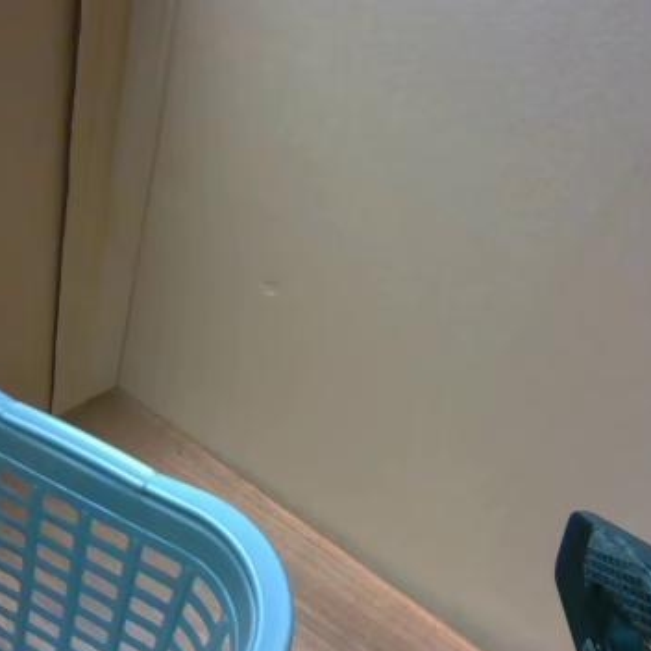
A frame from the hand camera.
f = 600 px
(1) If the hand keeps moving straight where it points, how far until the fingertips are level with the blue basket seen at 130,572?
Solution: The along-axis distance from the fingertips to the blue basket seen at 130,572 works out to 18.7 cm.
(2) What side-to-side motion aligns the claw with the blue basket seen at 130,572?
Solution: The left/right displacement of the blue basket seen at 130,572 relative to the tool tip is 7.7 cm to the left.
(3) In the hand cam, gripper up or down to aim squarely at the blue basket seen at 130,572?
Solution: In the wrist camera frame, the gripper points at the blue basket seen at 130,572 by going down.
